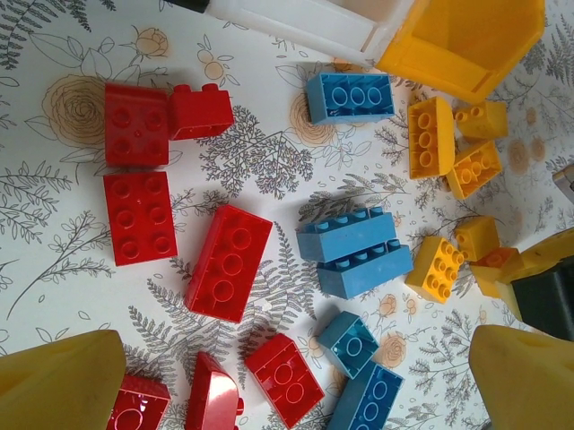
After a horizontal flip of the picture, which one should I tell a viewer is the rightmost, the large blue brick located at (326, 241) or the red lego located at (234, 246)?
the red lego
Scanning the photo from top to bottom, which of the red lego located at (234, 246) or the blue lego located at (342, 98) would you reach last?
the red lego
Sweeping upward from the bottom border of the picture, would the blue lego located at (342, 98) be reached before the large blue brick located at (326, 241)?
no
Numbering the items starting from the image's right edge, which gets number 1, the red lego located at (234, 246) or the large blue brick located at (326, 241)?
the large blue brick
